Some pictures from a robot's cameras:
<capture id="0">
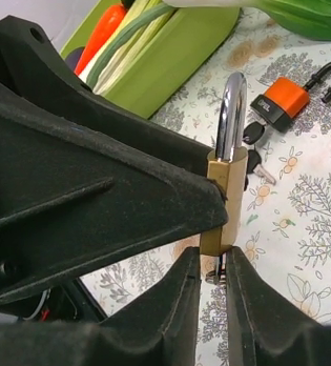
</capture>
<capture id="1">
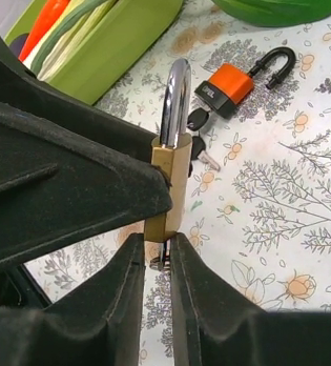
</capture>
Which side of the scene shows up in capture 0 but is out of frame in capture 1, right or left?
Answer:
left
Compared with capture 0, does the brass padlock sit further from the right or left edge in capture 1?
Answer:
right
